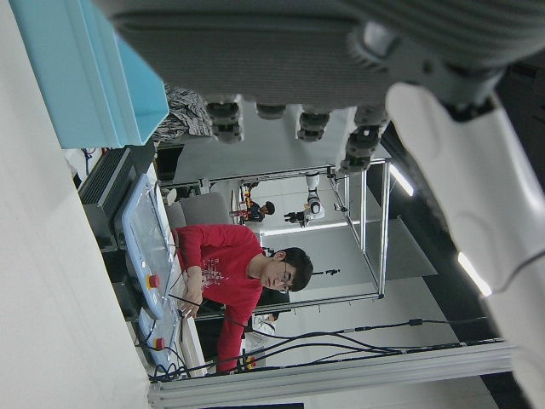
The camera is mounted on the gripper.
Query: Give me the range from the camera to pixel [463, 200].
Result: 101 mm
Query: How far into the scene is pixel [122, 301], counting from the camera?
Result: 846 mm
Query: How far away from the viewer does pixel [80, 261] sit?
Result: 615 mm
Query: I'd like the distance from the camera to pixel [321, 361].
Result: 865 mm
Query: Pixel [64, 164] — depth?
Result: 595 mm
